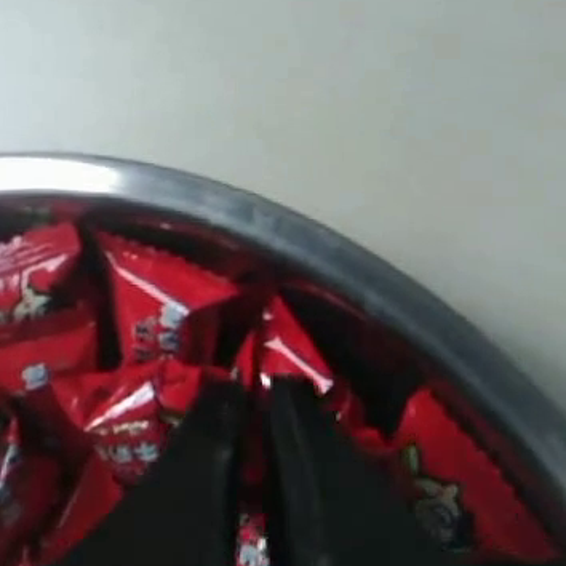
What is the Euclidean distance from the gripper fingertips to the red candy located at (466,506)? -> Looks like 0.03 m.
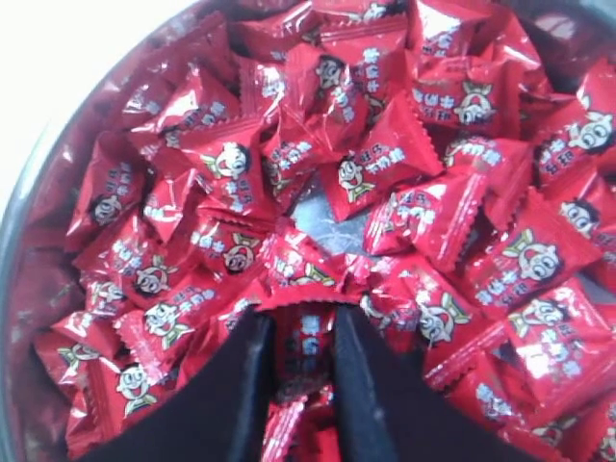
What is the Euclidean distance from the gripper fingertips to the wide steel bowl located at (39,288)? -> Looks like 0.11 m.
